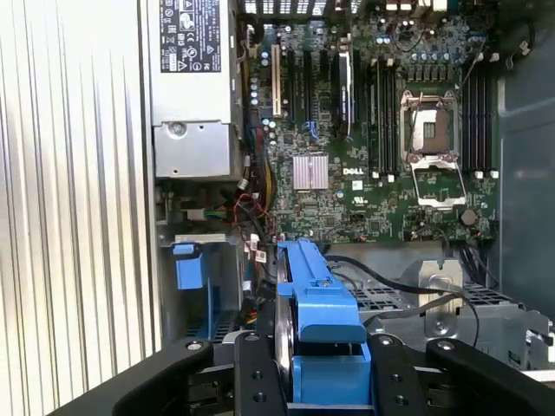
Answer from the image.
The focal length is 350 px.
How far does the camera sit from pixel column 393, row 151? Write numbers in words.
Four hundred forty-three millimetres
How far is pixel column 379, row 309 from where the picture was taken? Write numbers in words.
Three hundred seventy-four millimetres
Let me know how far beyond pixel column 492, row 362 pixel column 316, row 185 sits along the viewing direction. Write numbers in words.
Three hundred forty-two millimetres
